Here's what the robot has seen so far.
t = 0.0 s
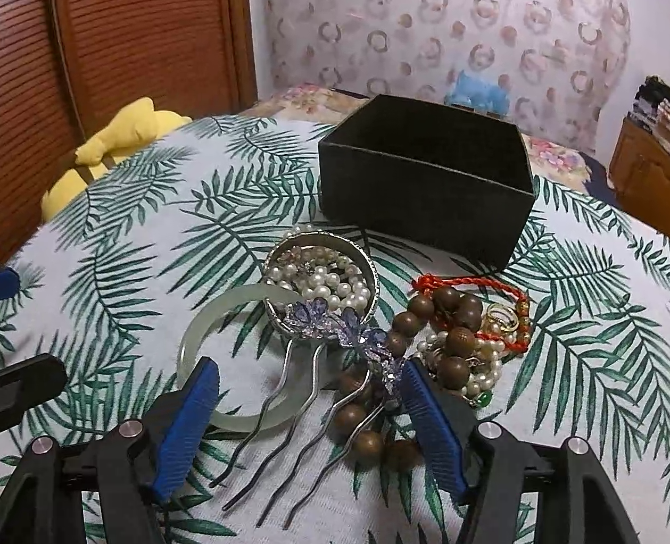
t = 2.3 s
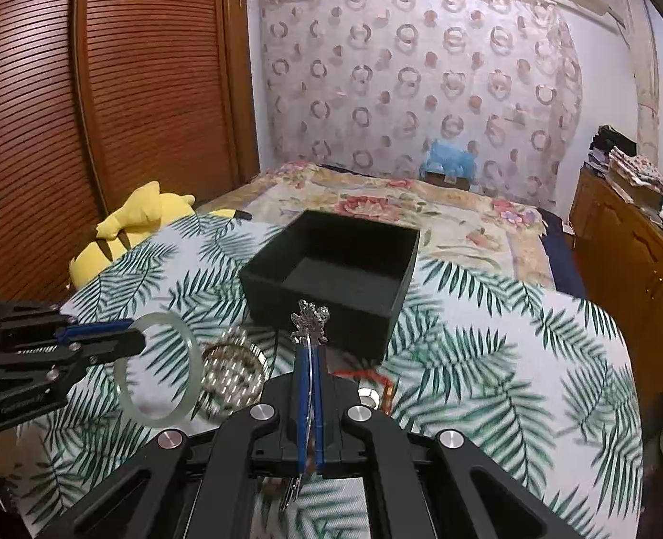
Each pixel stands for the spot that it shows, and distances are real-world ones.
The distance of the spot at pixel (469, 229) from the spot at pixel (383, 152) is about 118.3 centimeters.
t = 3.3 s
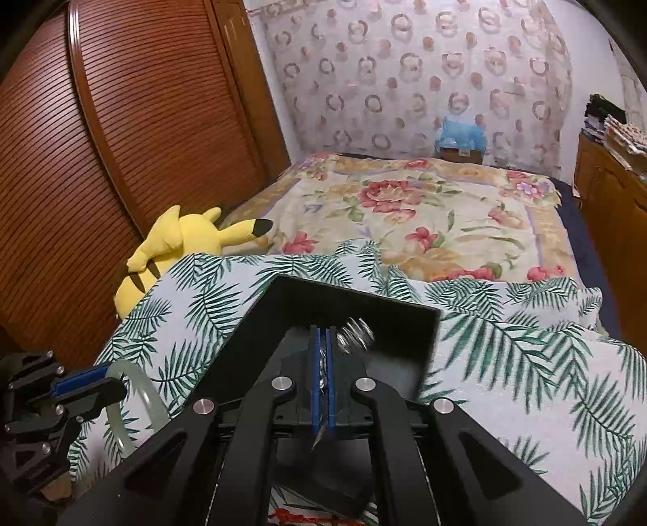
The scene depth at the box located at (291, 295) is 19.4 centimeters.
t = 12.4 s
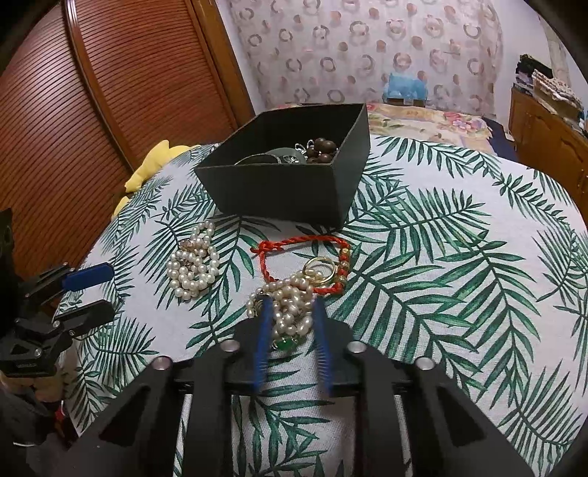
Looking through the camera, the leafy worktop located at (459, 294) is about 10.9 centimeters away.
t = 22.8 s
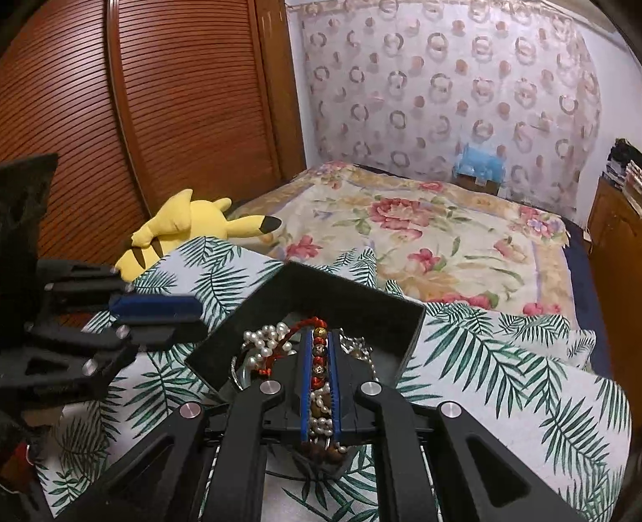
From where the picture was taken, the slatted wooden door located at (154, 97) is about 63.7 centimeters away.
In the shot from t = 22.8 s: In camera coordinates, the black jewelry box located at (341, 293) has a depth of 20.6 centimeters.
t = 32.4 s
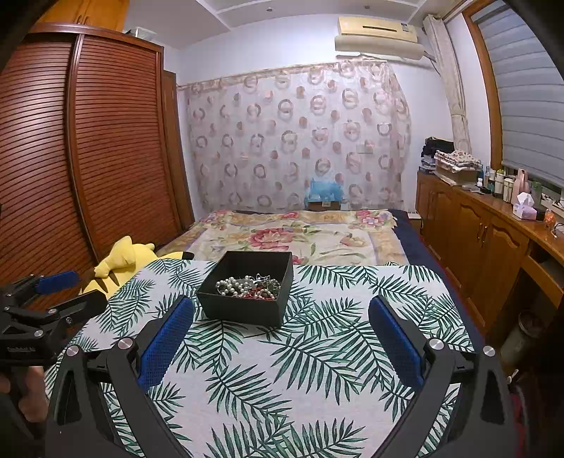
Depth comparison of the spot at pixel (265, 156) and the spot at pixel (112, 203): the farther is the spot at pixel (265, 156).
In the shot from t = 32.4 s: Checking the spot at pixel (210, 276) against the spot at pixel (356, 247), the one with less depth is the spot at pixel (210, 276).
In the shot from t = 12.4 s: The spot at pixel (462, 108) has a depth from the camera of 117.7 centimeters.
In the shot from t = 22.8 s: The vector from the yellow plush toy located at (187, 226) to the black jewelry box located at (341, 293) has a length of 57.1 centimeters.
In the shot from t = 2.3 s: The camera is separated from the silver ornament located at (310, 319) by 13.6 centimeters.
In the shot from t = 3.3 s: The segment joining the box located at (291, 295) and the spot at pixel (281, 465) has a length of 13.1 centimeters.
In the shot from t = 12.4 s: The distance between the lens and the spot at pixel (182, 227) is 22.7 centimeters.
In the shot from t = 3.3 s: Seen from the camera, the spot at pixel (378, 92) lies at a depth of 142.9 centimeters.
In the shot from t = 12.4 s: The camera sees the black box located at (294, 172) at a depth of 13.9 centimeters.
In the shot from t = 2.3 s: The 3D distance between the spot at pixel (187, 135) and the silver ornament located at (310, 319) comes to 119.0 centimeters.
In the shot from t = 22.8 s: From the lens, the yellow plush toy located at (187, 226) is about 62.1 centimeters away.
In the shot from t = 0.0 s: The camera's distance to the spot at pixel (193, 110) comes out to 101.6 centimeters.
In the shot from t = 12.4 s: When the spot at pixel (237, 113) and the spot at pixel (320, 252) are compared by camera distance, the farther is the spot at pixel (237, 113).
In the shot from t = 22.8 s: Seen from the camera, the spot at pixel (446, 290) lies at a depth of 60.9 centimeters.
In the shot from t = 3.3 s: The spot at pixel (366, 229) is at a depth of 78.1 centimeters.
